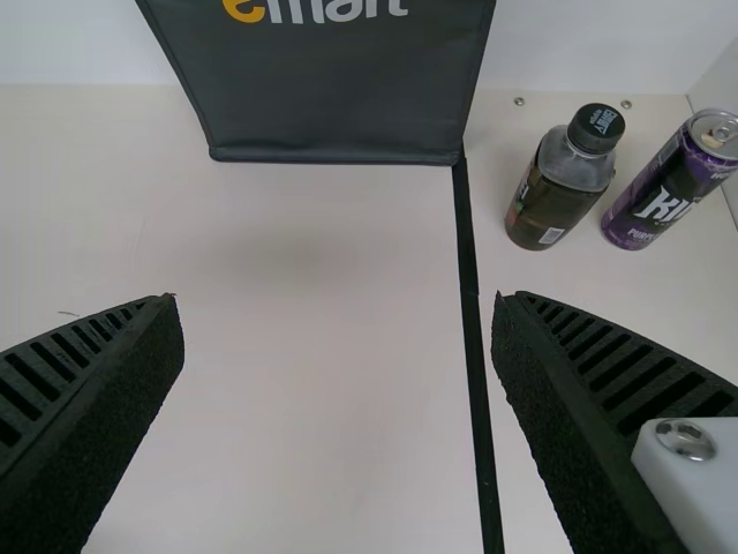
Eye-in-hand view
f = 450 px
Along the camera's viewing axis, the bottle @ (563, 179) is 0.387m out.
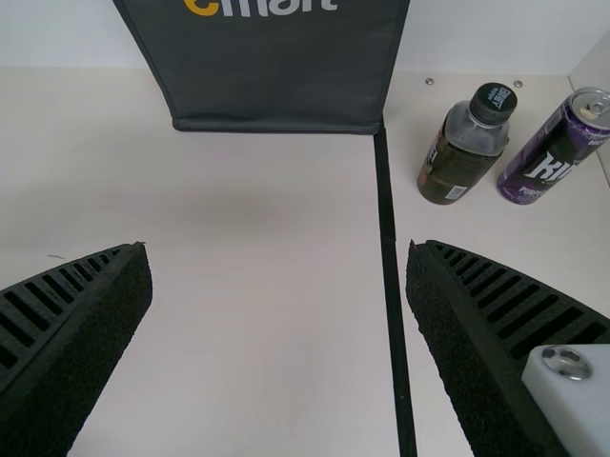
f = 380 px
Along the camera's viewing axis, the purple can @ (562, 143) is 0.388m out.
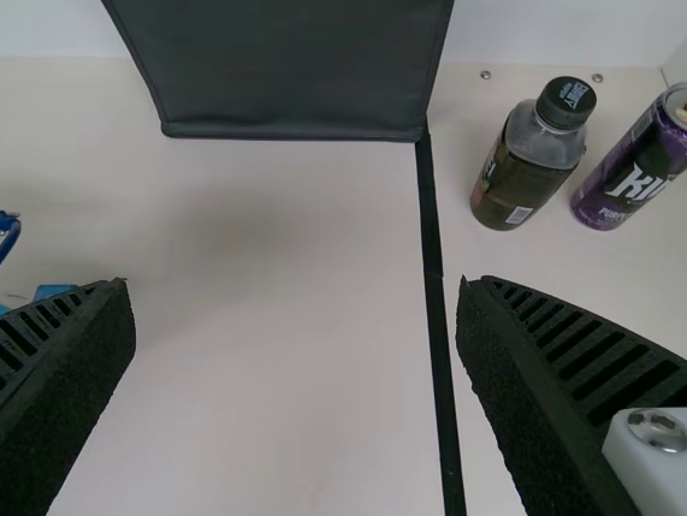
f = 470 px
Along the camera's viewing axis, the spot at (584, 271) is 0.485m out.
